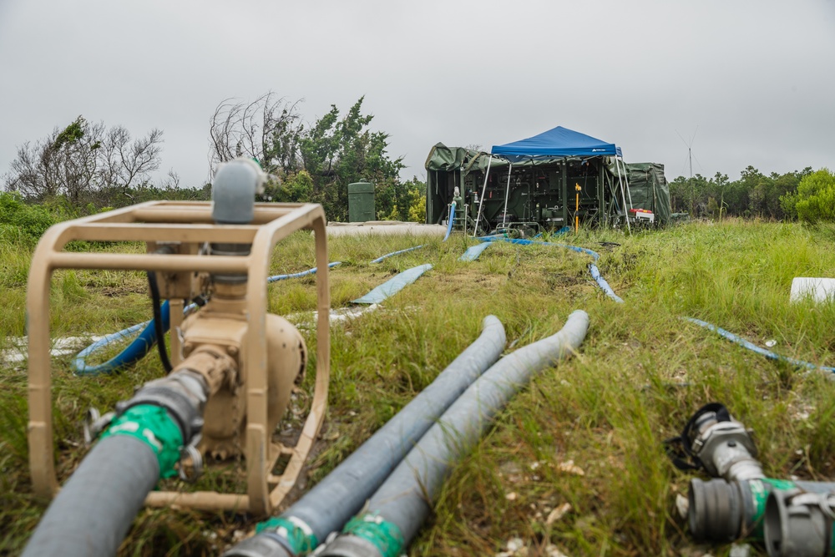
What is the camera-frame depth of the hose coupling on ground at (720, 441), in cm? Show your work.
Edge pixels: (663, 445), (755, 445)
True size across the line of sight ≈ 28.3 cm
Size in the image = 755 − 663 = 92 px
Focal length ≈ 630 px
Distance = focal length × true size / size in the image = 630 × 28.3 / 92 = 193.8 cm
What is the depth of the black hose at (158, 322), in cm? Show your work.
Edge pixels: (150, 271), (167, 373)
True size across the line of sight ≈ 35.5 cm
Size in the image = √((167 − 150)² + (373 − 271)²) = 103 px
Distance = focal length × true size / size in the image = 630 × 35.5 / 103 = 217.1 cm
